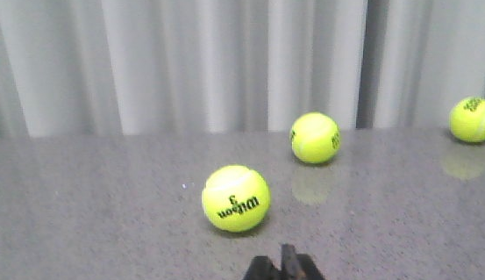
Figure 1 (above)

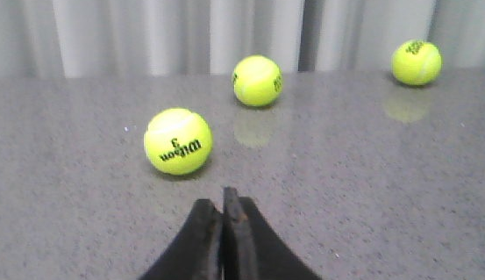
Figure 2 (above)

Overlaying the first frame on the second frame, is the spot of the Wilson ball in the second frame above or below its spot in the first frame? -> above
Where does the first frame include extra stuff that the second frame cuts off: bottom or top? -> top
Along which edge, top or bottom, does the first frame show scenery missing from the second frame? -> top
